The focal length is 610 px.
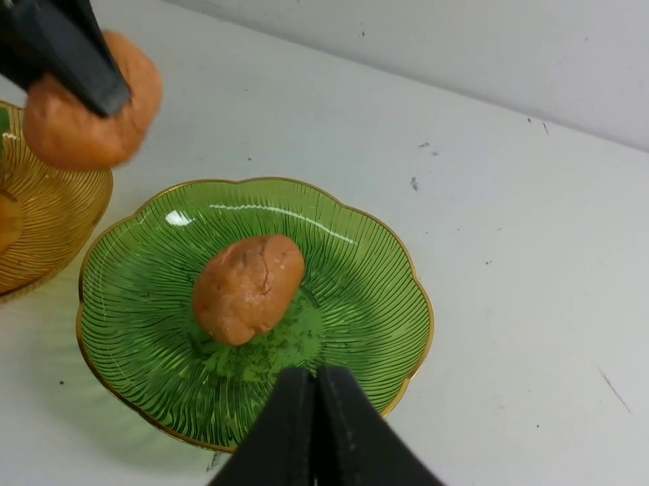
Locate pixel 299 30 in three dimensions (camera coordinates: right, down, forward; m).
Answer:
(-0.032, -0.272, 0.789)

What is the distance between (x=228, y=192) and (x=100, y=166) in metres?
0.184

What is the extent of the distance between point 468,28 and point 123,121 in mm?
511

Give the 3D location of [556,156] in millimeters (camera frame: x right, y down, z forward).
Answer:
(257, -96, 699)

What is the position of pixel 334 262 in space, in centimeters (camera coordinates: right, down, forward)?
(0.8, 1.7, 50.9)

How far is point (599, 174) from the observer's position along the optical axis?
0.685 m

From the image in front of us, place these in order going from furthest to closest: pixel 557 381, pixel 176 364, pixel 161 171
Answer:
pixel 161 171 → pixel 557 381 → pixel 176 364

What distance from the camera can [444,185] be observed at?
24.79 inches

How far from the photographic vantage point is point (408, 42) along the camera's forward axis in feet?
2.469

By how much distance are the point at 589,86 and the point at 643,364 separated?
13.77 inches

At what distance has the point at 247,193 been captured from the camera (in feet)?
1.689

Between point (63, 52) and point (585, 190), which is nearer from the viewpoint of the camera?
point (63, 52)

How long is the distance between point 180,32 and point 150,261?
0.406 m

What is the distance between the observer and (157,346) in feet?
1.406

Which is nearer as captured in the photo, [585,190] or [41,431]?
[41,431]

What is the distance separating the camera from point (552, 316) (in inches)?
20.64

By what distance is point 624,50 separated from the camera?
0.678 meters

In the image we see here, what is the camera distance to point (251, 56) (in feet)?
2.456

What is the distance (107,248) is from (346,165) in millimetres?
271

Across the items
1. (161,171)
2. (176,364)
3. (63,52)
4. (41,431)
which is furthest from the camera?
(161,171)

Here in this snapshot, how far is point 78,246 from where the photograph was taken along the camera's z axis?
0.454m

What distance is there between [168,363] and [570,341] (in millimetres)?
320

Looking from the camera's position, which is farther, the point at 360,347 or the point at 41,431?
the point at 360,347
